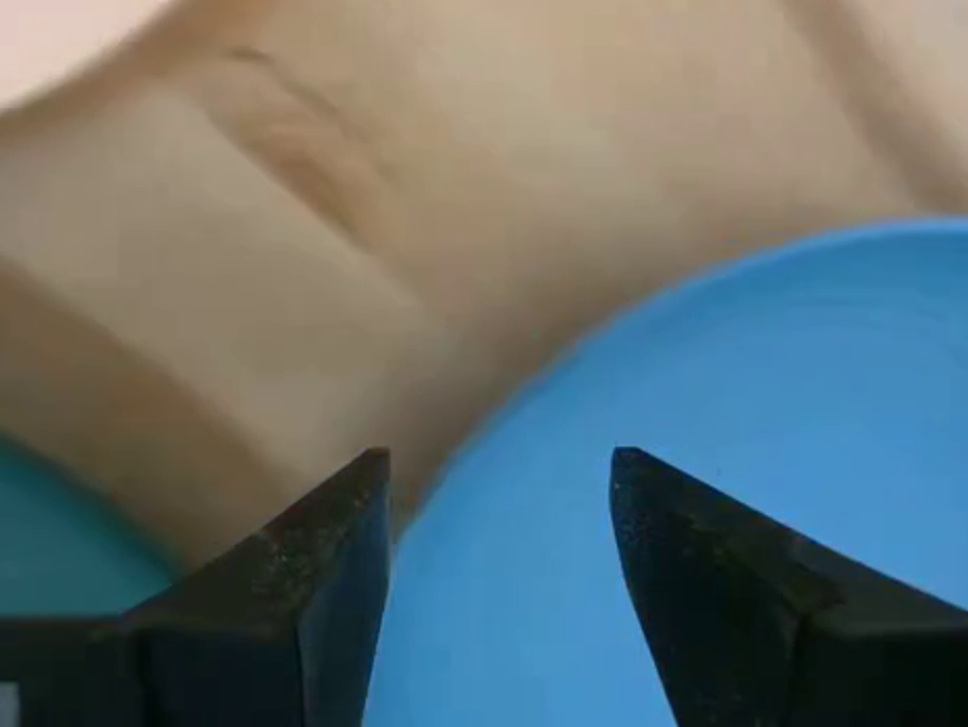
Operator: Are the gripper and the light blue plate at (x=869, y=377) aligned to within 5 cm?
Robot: No.
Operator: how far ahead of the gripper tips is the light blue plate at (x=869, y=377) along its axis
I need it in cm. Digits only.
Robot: 4.1
